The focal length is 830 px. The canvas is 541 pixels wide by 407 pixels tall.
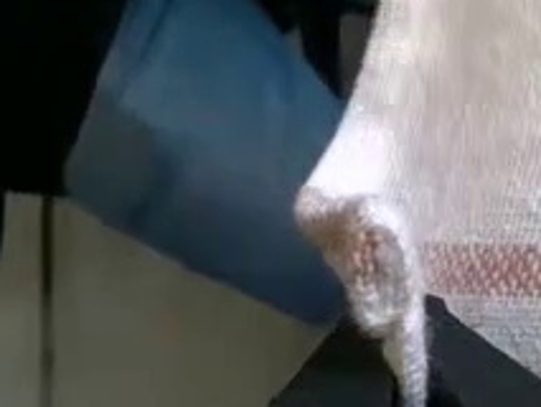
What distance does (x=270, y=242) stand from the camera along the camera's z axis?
25.47 inches

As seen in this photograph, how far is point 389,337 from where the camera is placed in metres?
0.090

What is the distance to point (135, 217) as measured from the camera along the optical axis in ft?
2.296

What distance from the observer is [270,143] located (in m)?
0.632

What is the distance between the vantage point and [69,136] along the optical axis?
0.689 metres

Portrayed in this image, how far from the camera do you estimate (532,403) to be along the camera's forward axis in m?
0.072

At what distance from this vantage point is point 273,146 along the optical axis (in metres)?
0.632

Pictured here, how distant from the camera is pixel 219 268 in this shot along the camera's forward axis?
68.7 cm

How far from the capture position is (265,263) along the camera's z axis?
25.93 inches
